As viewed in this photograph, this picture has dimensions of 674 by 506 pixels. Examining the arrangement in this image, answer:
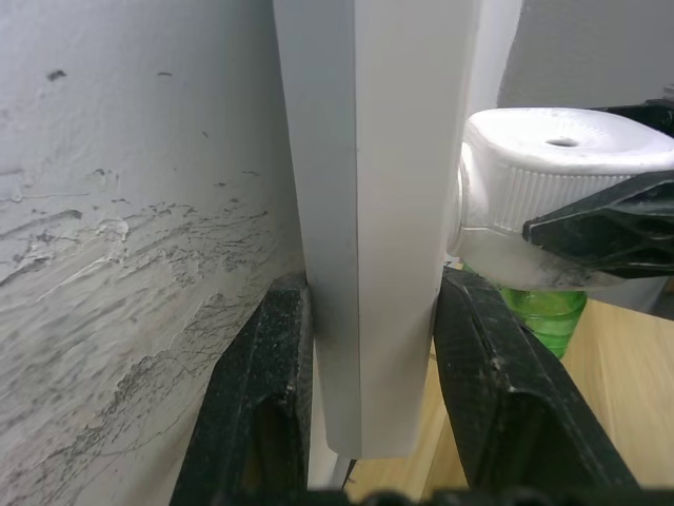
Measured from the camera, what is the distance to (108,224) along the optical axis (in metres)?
0.07

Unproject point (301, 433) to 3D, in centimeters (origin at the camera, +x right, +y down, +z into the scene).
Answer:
(-0.5, 3.0, 6.7)

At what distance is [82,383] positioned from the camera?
0.08 meters

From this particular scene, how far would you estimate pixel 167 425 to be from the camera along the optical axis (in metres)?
0.11

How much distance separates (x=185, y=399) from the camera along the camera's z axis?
0.11 metres

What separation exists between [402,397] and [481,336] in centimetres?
4.6

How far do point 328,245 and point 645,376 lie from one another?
48.3 cm

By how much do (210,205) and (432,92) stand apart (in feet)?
0.18

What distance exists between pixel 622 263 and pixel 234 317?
0.10 m

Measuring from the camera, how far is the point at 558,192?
104mm

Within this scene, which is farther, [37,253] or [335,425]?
[335,425]

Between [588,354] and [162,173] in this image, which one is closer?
[162,173]

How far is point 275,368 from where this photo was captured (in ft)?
0.21

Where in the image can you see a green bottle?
[543,317]

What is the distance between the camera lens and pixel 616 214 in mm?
96

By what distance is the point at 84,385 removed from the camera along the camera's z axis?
81 mm

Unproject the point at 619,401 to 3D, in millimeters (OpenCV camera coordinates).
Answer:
(274, 145, 388)

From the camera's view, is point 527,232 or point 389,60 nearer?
point 389,60
